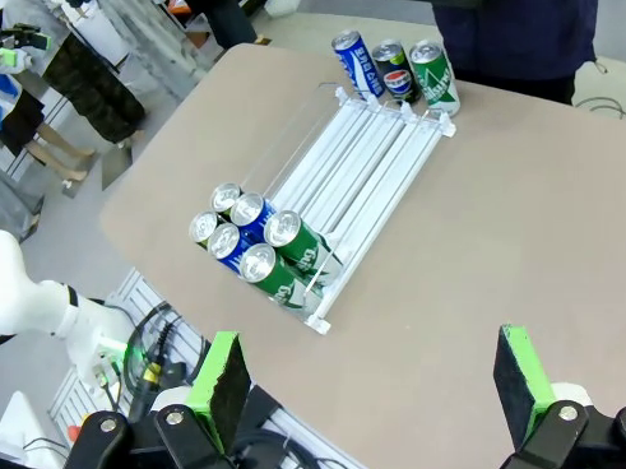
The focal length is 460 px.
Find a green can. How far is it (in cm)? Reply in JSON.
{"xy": [296, 241], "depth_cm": 55.7}
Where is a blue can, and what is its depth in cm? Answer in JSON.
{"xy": [250, 212], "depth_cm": 59.7}
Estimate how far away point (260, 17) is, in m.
3.058
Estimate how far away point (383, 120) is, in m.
0.796
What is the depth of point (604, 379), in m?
0.466
